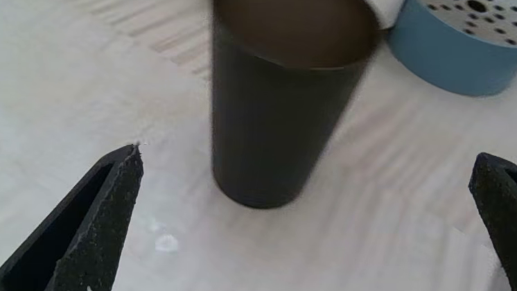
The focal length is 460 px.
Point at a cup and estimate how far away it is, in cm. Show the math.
Location: (295, 25)
Edge pixels: (212, 86), (354, 87)
Size in the image = sqrt((354 - 212)**2 + (87 - 86)**2) = 142 px
Actual size ~ 6.6 cm
Distance from the camera = focal length * actual size / size in the image = 460 * 6.6 / 142 = 21.4 cm
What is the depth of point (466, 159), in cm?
33.2
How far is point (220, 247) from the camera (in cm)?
25.7
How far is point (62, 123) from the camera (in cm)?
29.1
